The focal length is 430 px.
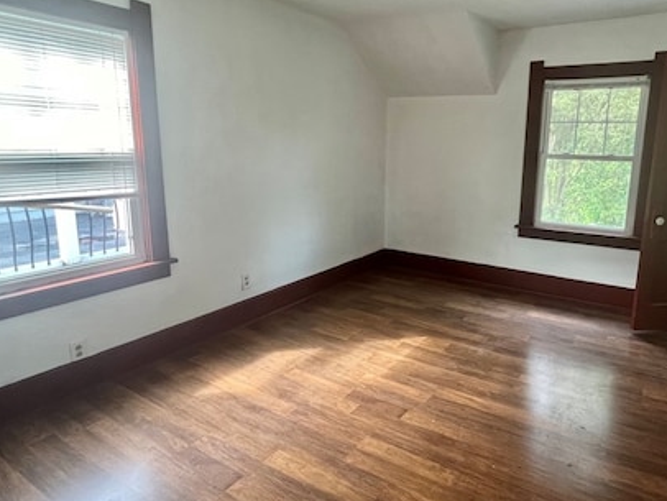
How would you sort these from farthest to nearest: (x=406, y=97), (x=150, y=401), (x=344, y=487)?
(x=406, y=97)
(x=150, y=401)
(x=344, y=487)

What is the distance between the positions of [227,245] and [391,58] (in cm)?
225

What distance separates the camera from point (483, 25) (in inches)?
130

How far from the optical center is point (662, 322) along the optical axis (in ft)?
9.81

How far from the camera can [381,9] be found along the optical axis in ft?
10.6

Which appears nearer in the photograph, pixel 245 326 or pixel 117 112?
pixel 117 112

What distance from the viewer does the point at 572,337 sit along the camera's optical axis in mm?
3017

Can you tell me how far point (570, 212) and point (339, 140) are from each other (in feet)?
7.26

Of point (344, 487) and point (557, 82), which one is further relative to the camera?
point (557, 82)

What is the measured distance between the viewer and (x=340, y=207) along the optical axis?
422 cm

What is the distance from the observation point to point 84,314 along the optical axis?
2.60m

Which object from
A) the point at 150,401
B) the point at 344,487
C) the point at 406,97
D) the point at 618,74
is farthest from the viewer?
the point at 406,97

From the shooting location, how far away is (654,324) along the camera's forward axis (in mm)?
3004

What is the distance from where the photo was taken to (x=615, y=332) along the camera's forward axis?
3.06m

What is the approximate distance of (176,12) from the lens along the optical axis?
8.78 feet

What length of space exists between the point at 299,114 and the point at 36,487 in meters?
2.78

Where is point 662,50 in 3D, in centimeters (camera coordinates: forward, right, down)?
(293, 252, -154)

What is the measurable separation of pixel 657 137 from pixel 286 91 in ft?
9.00

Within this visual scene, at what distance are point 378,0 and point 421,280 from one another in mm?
2612

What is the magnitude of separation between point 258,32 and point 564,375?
10.2 feet

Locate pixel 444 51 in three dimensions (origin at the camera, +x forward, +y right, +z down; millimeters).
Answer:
(3513, 959, -1705)

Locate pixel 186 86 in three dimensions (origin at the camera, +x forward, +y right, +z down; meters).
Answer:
(2.80, -0.90, -1.04)

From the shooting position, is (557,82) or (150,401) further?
(557,82)
